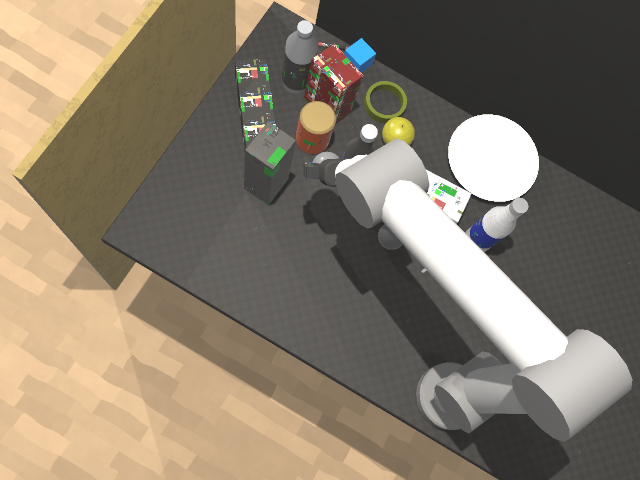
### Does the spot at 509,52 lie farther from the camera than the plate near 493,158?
Yep

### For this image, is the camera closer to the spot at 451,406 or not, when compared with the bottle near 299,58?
Yep

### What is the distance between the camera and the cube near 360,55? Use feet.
About 4.8 feet

